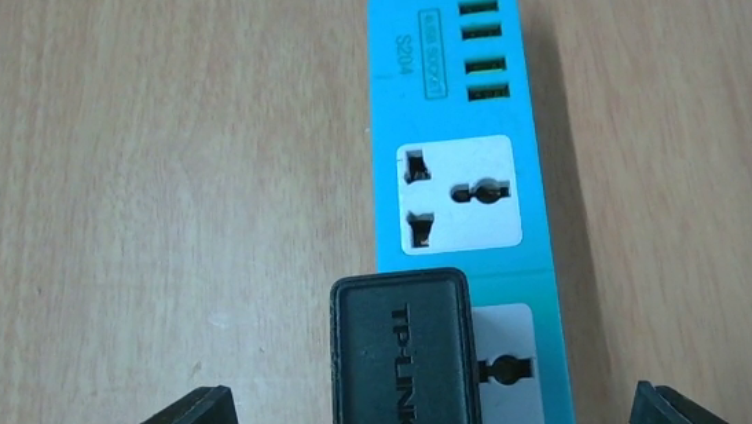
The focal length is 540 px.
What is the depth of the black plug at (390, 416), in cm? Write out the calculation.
Physical size ≈ 2.5 cm
Endpoints: (335, 420), (479, 410)
Size in the image = √((479 − 335)² + (420 − 410)²) = 144 px
Distance = focal length × physical size / size in the image = 540 × 2.5 / 144 = 9.4 cm
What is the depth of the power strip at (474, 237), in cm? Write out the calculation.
Physical size ≈ 4.8 cm
Endpoints: (377, 251), (547, 228)
Size in the image = √((547 − 377)² + (251 − 228)²) = 172 px
Distance = focal length × physical size / size in the image = 540 × 4.8 / 172 = 15.1 cm
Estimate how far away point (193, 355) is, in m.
0.179
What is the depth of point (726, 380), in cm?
16.2
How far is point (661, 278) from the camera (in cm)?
17.3
